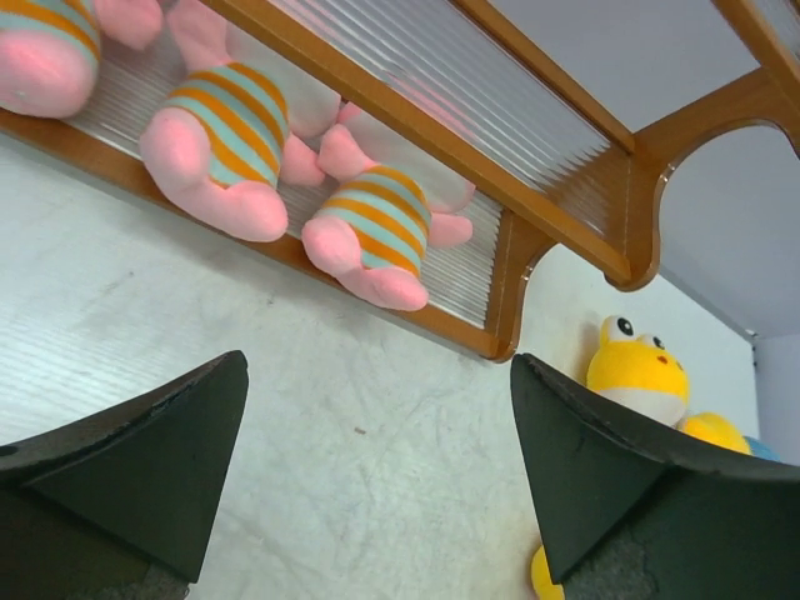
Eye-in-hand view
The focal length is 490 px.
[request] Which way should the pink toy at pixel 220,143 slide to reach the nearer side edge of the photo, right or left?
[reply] Left.
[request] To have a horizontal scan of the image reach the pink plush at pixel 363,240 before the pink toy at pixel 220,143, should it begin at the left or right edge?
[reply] Right.
